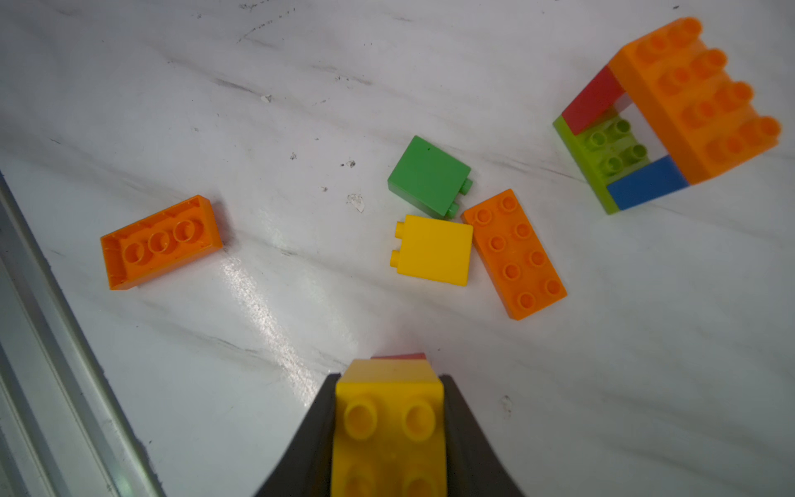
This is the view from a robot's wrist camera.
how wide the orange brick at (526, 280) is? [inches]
1.3 in

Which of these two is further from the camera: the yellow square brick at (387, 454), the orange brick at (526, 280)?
the orange brick

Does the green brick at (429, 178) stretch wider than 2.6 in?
no

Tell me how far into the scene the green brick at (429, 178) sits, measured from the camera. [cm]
15.9 cm

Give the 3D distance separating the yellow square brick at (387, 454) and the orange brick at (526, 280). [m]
0.114 m

